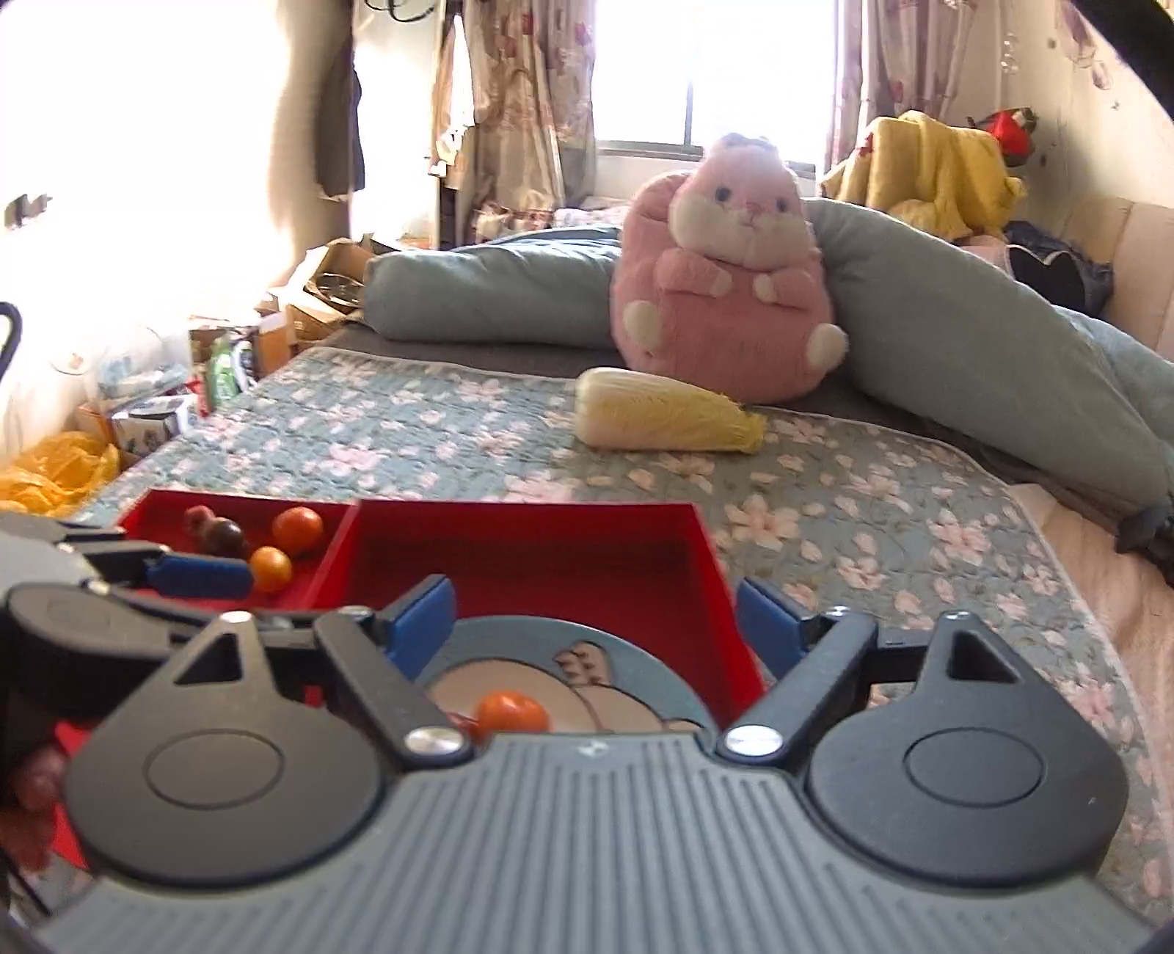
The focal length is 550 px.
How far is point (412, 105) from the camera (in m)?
1.995
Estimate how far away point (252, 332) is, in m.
1.422
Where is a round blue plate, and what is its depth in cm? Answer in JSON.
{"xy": [646, 679], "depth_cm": 27.6}
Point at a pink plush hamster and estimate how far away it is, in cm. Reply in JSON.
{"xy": [723, 272], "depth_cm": 64.1}
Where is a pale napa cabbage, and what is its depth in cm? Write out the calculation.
Position in the image: (661, 420)
Edges: (573, 407), (760, 415)
Span in pixels = √((760 - 573)² + (415 - 407)²) = 187 px
Actual span ≈ 19.4 cm
Depth = focal length × actual span / span in pixels = 550 × 19.4 / 187 = 57.1 cm
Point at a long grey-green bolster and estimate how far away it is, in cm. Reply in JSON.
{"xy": [954, 309], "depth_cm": 62.1}
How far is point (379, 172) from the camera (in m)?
2.103
